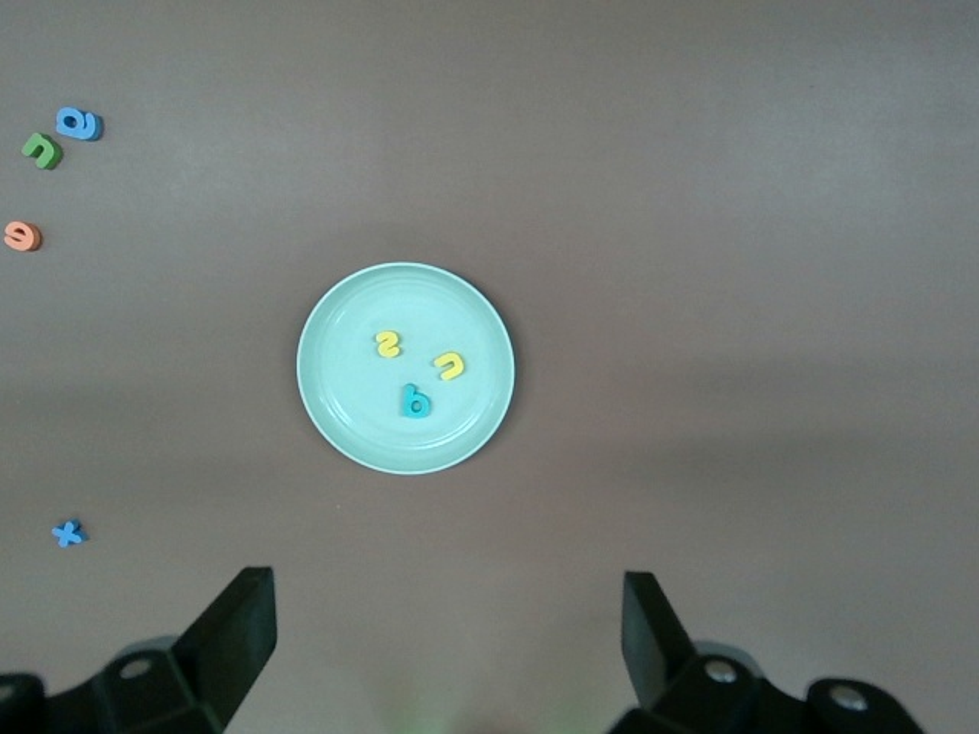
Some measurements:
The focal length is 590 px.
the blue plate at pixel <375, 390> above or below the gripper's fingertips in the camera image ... above
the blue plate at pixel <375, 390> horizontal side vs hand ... left
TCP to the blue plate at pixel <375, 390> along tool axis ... 40.1 cm
